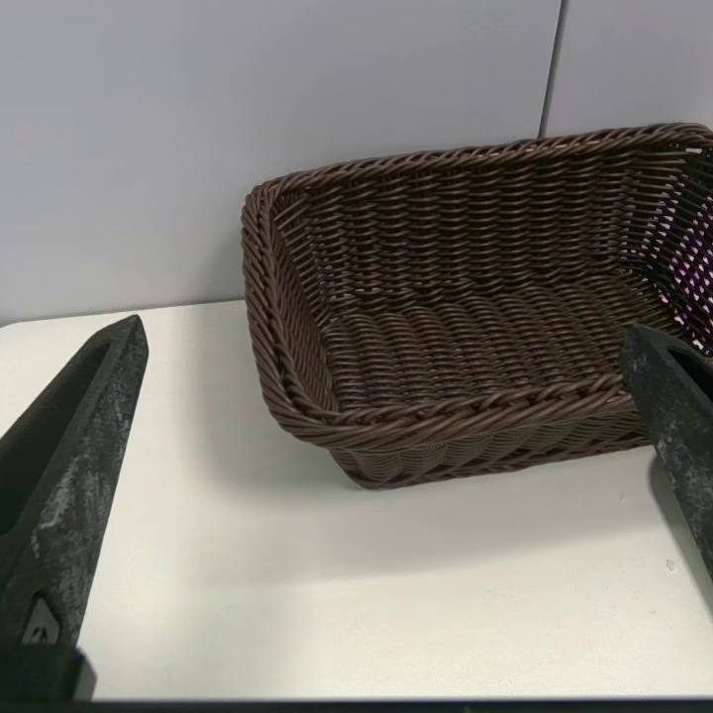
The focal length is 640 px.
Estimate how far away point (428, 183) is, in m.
0.386
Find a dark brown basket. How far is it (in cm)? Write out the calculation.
Pixel: (458, 268)
Opposite edges: (558, 138), (603, 451)
Size in the image = sqrt((603 - 558)^2 + (451 - 138)^2) = 316 px
Real size ≈ 19.0 cm
Depth = focal length * real size / size in the image = 640 * 19.0 / 316 = 38.5 cm
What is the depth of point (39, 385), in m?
0.427
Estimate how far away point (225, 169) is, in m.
0.395
